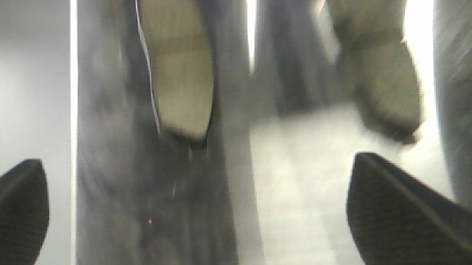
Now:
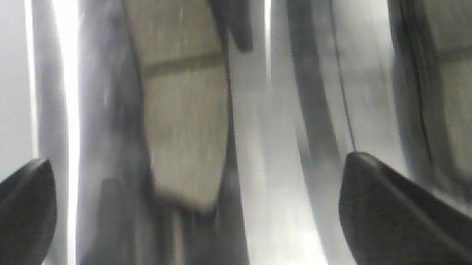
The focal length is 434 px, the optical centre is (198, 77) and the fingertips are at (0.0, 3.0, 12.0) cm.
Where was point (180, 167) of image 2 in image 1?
[179, 109]
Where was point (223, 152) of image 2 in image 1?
[210, 101]
